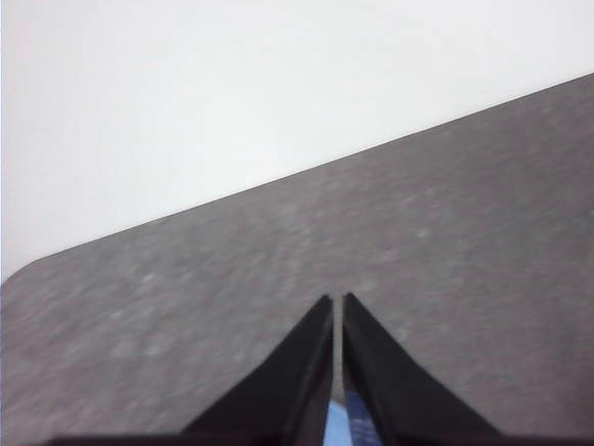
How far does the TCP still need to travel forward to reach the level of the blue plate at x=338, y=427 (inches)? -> 5.7in
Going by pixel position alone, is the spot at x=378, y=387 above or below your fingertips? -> below
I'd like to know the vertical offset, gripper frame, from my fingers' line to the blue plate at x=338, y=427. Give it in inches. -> down: 7.9in
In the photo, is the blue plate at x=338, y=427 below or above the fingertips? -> below
